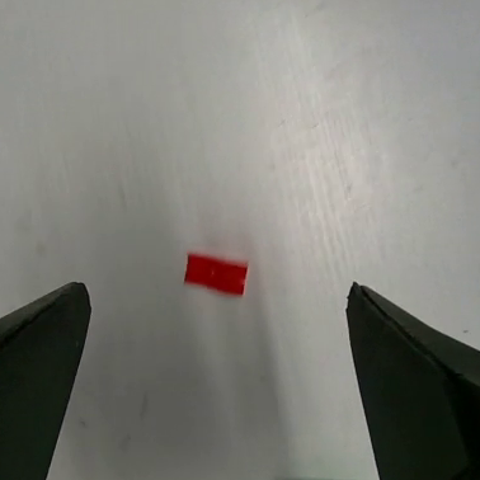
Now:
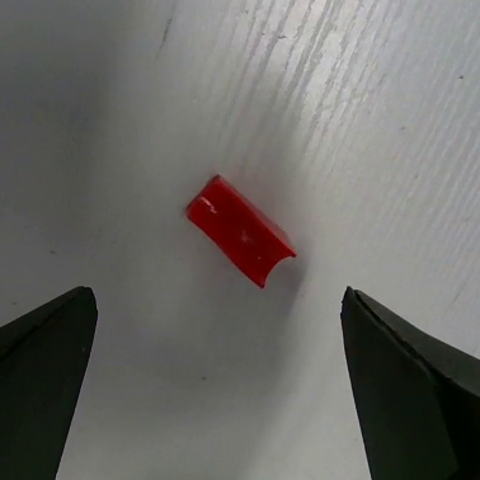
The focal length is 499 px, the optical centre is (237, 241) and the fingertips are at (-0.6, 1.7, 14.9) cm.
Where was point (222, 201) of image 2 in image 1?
[197, 262]
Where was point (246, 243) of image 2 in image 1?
[215, 275]
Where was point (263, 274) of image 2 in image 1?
[239, 288]
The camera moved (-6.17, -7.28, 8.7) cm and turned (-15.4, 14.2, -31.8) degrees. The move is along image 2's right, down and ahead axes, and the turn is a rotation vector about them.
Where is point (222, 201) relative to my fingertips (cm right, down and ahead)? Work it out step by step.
Same point in image 1: (197, 262)
Lens distortion: small
Without the rotation = (197, 262) rotated by (15.4, -14.2, 31.8) degrees = (103, 67)
Shift in y = 67 − 201 = -134 px
Pixels from centre = 67 − 241 = -174 px
Depth = (focal length × move down − pixels from centre × move ahead) / shift = (499 × (-7.28) − (-174) × 8.7) / (-134) = (-3632.72 − (-1513.8)) / (-134) = -2118.92 / (-134) = 15.8 cm
Right of the camera = (x − centre x) × depth / focal length = (222 − 237) × 15.8 / 499 = -0.5 cm
Down from the camera = (y − centre y) × depth / focal length = (201 − 241) × 15.8 / 499 = -1.3 cm
Offset = (right, down, depth) − fingertips = (-0.5, -1.3, 15.8) − (-0.6, 1.7, 14.9) = (0.1, -3.0, 0.9) cm
Between the fingers? no
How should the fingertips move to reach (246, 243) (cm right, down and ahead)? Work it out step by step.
Same point in image 1: (215, 275)
Lens distortion: small
Without the rotation = (215, 275) rotated by (15.4, -14.2, 31.8) degrees = (113, 91)
Shift in y = 91 − 243 = -152 px
Pixels from centre = 91 − 241 = -150 px
Depth = (focal length × move down − pixels from centre × move ahead) / shift = (499 × (-7.28) − (-150) × 8.7) / (-152) = (-3632.72 − (-1305)) / (-152) = -2327.72 / (-152) = 15.3 cm
Right of the camera = (x − centre x) × depth / focal length = (246 − 237) × 15.3 / 499 = 0.3 cm
Down from the camera = (y − centre y) × depth / focal length = (243 − 241) × 15.3 / 499 = 0.1 cm
Offset = (right, down, depth) − fingertips = (0.3, 0.1, 15.3) − (-0.6, 1.7, 14.9) = (0.9, -1.6, 0.4) cm
Between the fingers? maybe
